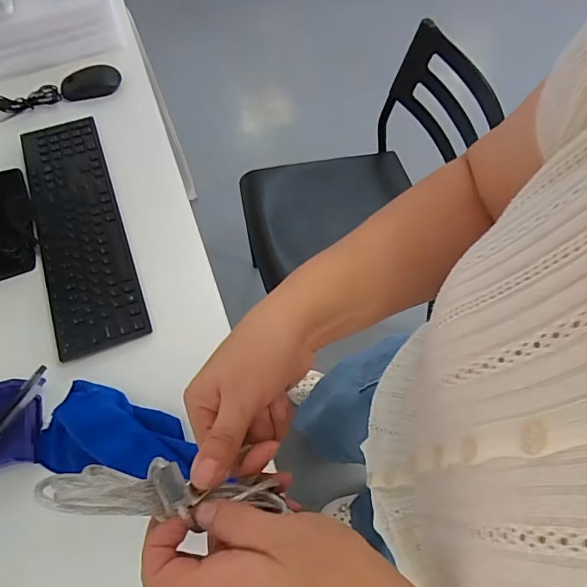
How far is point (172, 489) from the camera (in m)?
0.25
